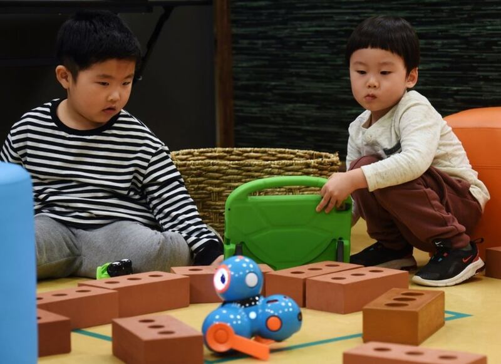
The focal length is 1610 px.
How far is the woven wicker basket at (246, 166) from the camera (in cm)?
379.2
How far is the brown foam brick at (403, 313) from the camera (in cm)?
274.6
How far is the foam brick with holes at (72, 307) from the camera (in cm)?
289.4
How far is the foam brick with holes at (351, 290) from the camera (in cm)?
300.6
